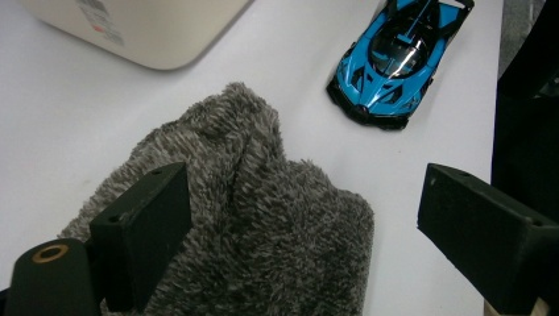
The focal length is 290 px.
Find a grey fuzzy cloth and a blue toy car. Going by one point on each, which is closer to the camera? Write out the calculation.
Grey fuzzy cloth: at (272, 260), depth ≈ 11.2 cm
Blue toy car: at (379, 83), depth ≈ 21.1 cm
Compare the depths: 11.2 < 21.1
Closer: grey fuzzy cloth
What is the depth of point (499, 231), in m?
0.066
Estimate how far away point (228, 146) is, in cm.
12.9
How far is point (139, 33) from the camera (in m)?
0.187
